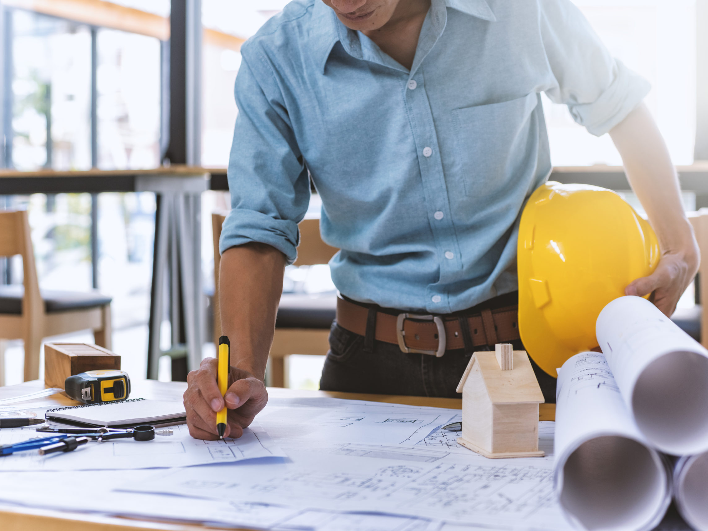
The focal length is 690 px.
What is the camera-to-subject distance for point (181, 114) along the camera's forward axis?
339cm

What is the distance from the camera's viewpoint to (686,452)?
46cm

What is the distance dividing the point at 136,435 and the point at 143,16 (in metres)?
3.91

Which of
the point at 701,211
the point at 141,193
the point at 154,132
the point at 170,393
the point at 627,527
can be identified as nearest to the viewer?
the point at 627,527

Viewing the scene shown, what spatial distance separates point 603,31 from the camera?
337 cm

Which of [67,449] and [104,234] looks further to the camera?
[104,234]

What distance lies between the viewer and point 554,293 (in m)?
0.94

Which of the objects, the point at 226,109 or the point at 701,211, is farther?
the point at 226,109

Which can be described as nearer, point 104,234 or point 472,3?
point 472,3

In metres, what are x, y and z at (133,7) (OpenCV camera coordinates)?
(-1.32, -1.54, 4.16)

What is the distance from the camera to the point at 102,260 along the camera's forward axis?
4.47 metres

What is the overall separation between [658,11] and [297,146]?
8.94ft

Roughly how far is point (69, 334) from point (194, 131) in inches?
52.1

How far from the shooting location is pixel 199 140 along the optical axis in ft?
11.5

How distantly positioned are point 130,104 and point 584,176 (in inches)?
114

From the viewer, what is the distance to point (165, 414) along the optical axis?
0.83m

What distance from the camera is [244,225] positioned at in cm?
104

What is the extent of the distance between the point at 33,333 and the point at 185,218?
824mm

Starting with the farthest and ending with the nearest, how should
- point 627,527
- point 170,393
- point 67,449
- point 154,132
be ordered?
point 154,132
point 170,393
point 67,449
point 627,527

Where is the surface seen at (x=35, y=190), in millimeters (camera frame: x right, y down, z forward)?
(-1381, -326, 3025)

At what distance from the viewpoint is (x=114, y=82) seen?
4326 mm

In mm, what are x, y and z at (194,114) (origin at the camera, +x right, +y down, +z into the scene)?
(-794, -751, 3449)

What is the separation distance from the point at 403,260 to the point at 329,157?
0.21m
